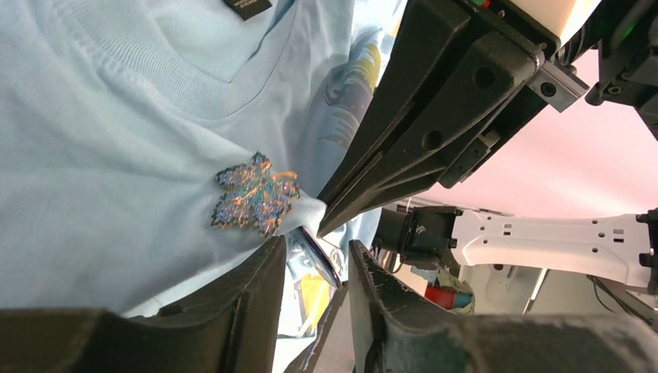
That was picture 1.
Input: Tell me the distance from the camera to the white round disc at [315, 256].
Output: Approx. 17.6 cm.
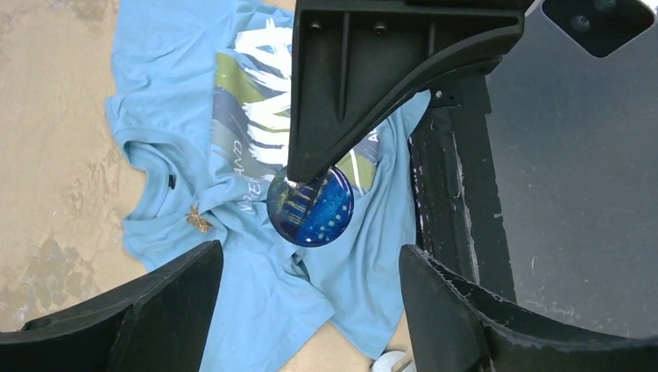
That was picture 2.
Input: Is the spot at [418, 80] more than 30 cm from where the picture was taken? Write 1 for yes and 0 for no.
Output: 0
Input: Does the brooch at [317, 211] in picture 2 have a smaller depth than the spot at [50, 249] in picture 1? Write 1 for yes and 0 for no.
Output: 0
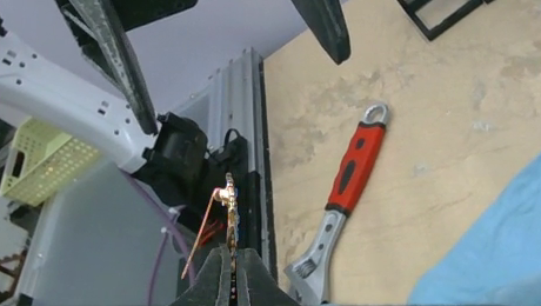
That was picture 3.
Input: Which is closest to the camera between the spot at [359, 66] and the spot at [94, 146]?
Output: The spot at [94, 146].
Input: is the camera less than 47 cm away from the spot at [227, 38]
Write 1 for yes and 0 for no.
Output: 0
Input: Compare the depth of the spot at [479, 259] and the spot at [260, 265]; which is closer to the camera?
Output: The spot at [260, 265].
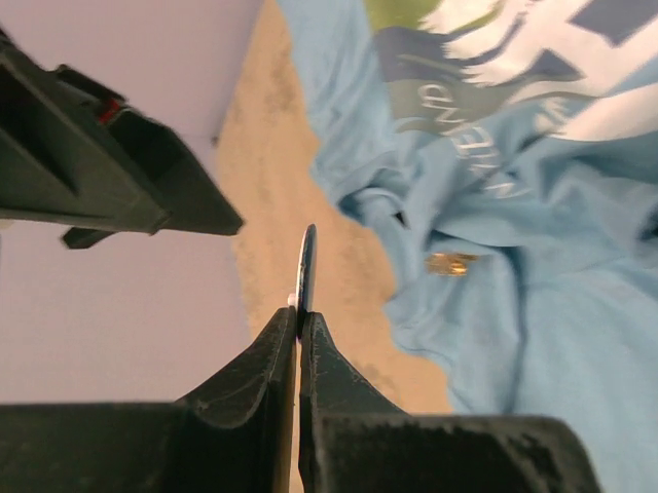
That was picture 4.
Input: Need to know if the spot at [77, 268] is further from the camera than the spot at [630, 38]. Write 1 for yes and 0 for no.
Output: 1
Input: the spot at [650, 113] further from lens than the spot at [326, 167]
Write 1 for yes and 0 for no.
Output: 0
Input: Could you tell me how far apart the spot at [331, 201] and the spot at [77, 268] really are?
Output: Approx. 44.1 cm.
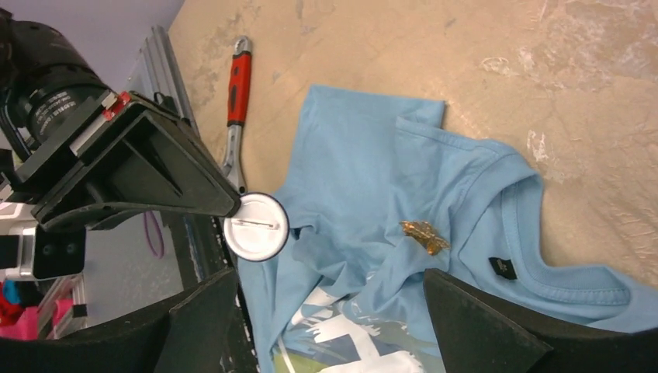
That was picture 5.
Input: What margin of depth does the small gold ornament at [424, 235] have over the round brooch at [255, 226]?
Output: Approx. 6.0 cm.
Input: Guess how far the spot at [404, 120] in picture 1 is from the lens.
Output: Approx. 15.6 cm.
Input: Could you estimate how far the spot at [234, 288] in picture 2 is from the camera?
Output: Approx. 45.7 cm.
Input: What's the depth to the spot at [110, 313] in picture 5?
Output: Approx. 67.6 cm.
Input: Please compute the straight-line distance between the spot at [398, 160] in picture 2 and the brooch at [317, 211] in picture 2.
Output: Approx. 33.2 cm.
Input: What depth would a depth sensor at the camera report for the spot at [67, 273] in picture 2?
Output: Approx. 44.9 cm.
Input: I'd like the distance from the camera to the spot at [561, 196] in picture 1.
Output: Approx. 71.5 cm.
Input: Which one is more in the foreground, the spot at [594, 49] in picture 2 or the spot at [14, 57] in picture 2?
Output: The spot at [594, 49] in picture 2.
